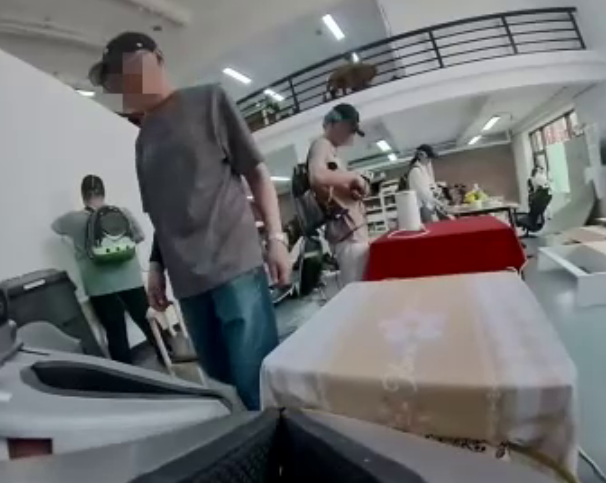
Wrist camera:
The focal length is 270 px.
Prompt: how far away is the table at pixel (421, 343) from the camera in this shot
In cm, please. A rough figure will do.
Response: 53 cm

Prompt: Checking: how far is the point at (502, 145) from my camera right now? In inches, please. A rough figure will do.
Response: 184 in

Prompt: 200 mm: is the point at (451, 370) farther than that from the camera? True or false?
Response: true

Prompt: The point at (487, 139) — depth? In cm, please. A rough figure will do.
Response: 475 cm

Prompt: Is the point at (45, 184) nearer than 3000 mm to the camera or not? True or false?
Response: true

